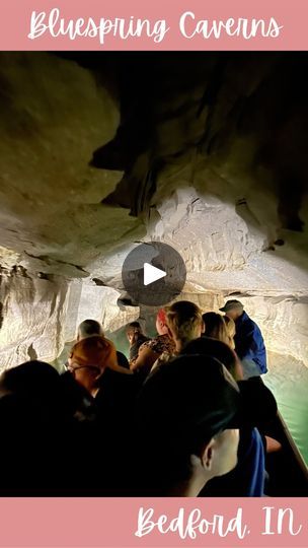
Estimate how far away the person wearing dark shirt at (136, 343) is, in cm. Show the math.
Endpoints: (131, 322), (135, 359)
Actual span ≈ 33.5 cm
Apparent span = sqrt((135 - 131)^2 + (359 - 322)^2) = 37 px
Focal length ≈ 260 px
Depth = focal length * actual span / apparent span = 260 * 33.5 / 37 = 235.4 cm
